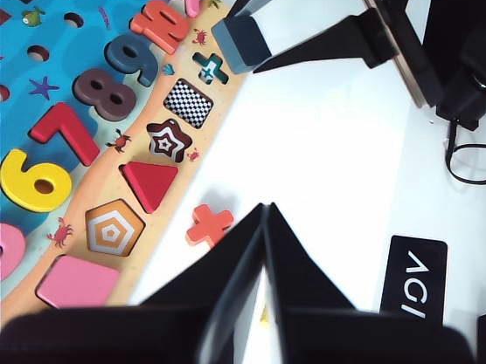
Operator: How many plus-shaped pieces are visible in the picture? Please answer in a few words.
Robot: Two pieces
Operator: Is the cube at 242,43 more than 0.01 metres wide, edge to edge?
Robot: yes
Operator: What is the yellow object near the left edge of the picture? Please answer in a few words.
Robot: A number six puzzle piece
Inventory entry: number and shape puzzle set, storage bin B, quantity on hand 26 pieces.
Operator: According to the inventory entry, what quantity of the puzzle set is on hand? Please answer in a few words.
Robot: 26 pieces
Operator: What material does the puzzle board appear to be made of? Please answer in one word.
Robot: Wood
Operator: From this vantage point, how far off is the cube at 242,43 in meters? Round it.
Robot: about 0.21 metres
